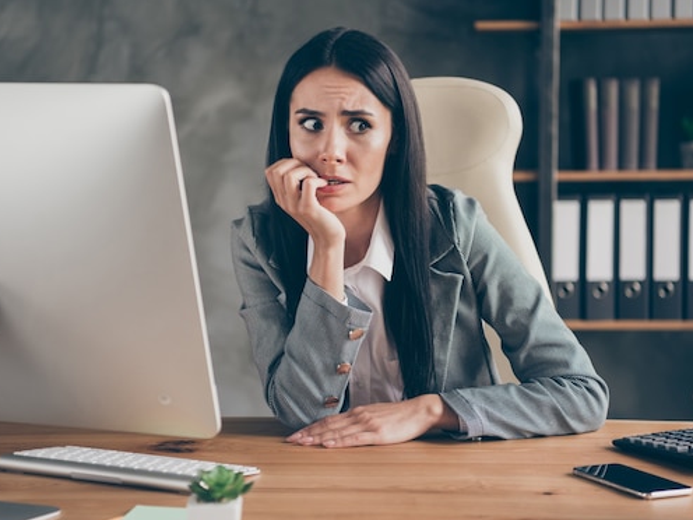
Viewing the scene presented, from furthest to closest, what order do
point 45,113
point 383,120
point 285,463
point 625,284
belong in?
point 625,284 → point 383,120 → point 285,463 → point 45,113

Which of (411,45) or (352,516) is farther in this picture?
(411,45)

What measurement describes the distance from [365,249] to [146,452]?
1.96ft

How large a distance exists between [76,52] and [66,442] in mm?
2209

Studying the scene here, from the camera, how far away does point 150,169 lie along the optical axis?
884 millimetres

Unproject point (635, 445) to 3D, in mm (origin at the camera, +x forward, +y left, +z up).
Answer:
(1217, -345, -221)

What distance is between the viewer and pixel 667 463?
117 centimetres

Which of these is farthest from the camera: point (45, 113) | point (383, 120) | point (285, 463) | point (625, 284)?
point (625, 284)

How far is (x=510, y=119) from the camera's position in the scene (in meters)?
1.86

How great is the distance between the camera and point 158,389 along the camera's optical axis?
1.03 m

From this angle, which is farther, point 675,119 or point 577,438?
point 675,119

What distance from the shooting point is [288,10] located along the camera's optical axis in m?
3.16

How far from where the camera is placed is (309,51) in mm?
1621

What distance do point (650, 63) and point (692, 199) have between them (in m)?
0.55

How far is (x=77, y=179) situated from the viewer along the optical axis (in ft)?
2.92

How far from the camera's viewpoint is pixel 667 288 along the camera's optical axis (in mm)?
2785

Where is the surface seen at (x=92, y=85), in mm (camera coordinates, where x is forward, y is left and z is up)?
(871, 217, 149)

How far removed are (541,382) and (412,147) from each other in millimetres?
439

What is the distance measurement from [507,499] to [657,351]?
2.30 metres

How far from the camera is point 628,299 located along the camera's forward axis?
9.16ft

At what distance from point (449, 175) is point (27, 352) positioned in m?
1.03

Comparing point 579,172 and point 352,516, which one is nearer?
point 352,516

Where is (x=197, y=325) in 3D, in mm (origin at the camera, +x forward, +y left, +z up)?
(970, 142, -62)
